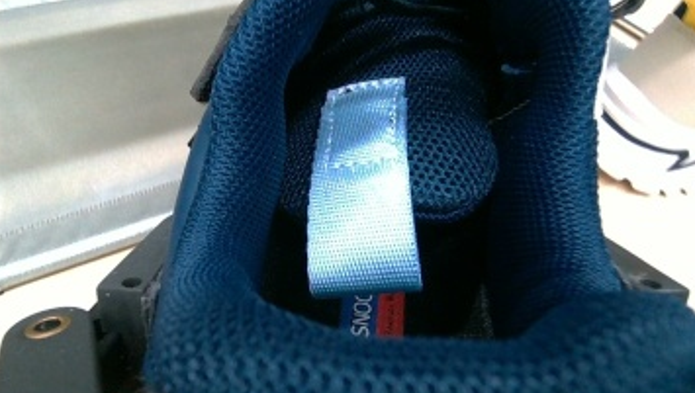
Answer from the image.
### depth check: pixel <349, 231> vs pixel <34, 227>, which is farther
pixel <34, 227>

### Between pixel <666, 36> and pixel <386, 190>, which is further from where the shot was taken?
pixel <666, 36>

### Along the viewing direction, how far away is pixel <280, 221>?
8cm

### Distance from pixel <447, 38> to pixel <386, 190>?
4cm

### Is the gap between the camera and pixel <447, 38> smaller than 4cm? Yes or no?
no

